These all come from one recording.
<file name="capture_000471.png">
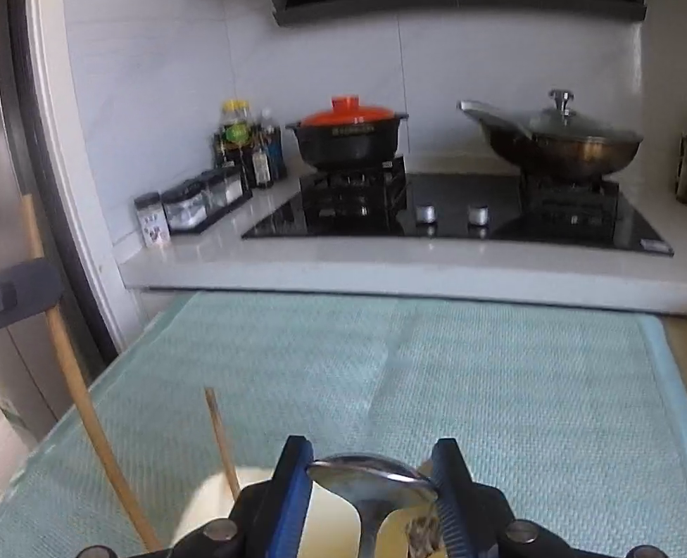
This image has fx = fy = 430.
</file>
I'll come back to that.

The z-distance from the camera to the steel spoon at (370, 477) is 10 centimeters.
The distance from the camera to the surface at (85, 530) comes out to 32 centimeters.
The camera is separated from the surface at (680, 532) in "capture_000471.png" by 23 centimeters.
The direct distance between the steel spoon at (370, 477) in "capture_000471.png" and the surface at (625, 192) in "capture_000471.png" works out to 102 centimeters.
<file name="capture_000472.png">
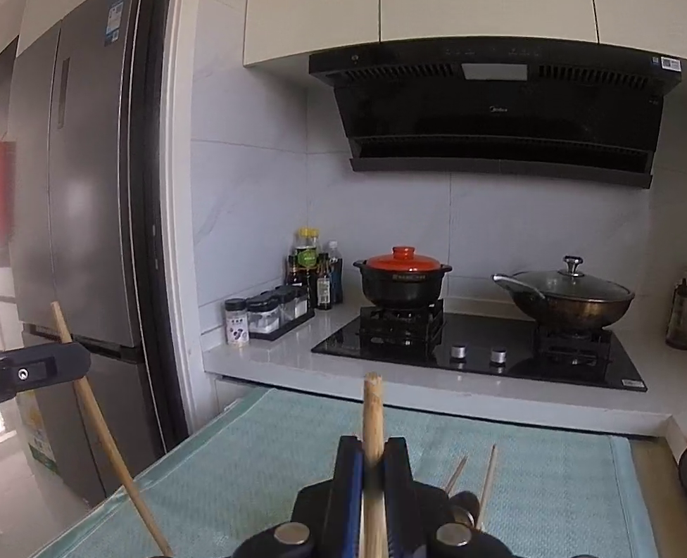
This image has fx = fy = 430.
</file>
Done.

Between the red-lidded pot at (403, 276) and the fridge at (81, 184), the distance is 91 centimeters.
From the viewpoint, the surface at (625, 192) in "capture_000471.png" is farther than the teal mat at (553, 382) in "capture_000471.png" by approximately 42 centimeters.
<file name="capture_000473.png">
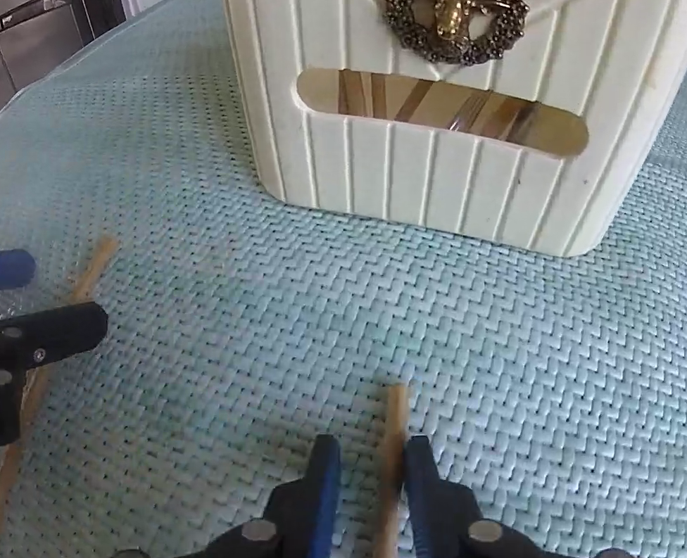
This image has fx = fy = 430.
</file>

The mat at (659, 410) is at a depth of 12 centimeters.
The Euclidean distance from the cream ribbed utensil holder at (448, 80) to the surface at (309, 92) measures 5 centimeters.
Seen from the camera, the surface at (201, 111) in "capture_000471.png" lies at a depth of 101 centimeters.
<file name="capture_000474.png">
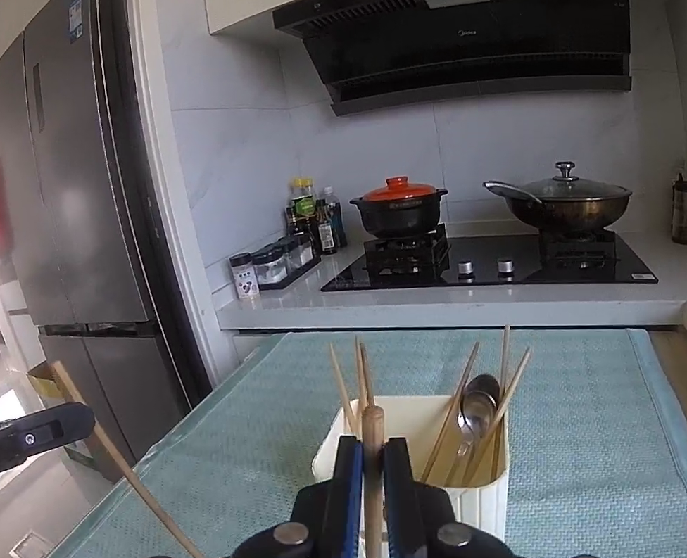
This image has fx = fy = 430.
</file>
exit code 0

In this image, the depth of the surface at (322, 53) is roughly 110 centimeters.
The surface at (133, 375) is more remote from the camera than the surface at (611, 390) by 65 centimeters.
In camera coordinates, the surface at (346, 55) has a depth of 110 centimeters.
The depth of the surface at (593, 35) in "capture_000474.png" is 85 centimeters.
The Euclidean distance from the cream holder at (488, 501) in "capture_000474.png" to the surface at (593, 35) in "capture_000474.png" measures 112 centimeters.
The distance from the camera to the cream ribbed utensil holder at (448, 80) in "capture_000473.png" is 12 centimeters.
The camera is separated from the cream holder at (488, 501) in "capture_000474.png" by 28 centimeters.
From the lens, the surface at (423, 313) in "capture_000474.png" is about 82 centimeters away.
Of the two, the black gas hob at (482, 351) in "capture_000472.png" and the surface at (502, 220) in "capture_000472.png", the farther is the surface at (502, 220) in "capture_000472.png".
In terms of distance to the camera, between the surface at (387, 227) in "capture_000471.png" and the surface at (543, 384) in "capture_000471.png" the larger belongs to the surface at (387, 227) in "capture_000471.png".
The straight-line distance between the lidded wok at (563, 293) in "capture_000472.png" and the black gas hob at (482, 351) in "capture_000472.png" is 23 centimeters.
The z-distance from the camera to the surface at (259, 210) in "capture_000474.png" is 123 centimeters.
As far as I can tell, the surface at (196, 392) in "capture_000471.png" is 50 centimeters from the camera.
